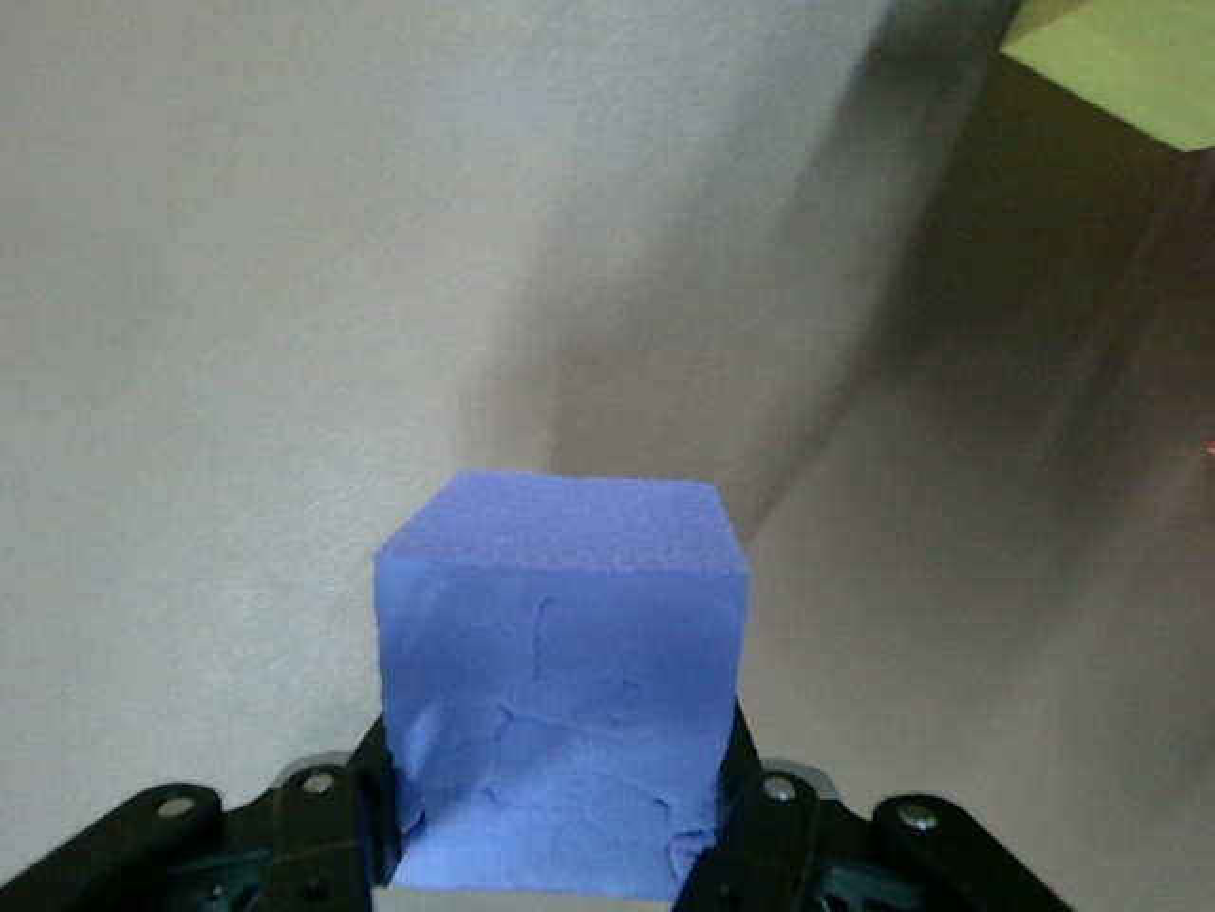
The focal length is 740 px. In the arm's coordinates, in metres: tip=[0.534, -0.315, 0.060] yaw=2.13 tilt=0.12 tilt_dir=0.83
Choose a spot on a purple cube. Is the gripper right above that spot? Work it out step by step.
Purple cube: pixel (560, 686)
Where the gripper would land: (567, 742)
Gap right in the image ≈ 0.001 m
Gap up in the image ≈ 0.036 m
Image right, in the arm's axes = (cos(yaw), sin(yaw)) = (cos(2.13), sin(2.13)) = (-0.531, 0.848)
Image up, in the arm's axes = (-sin(yaw), cos(yaw)) = (-0.848, -0.531)
Move = gap right · image right + gap up · image up = 0.001 · (-0.531, 0.848) + 0.036 · (-0.848, -0.531) = (-0.031, -0.018) m
Goal = tip + move = (0.534, -0.315) + (-0.031, -0.018) = (0.503, -0.333) m
Length of the move = √((-0.031)² + (-0.018)²) = 0.036 m
Lined up (within 0.02 m)? 0.036 ≥ 0.02, so no
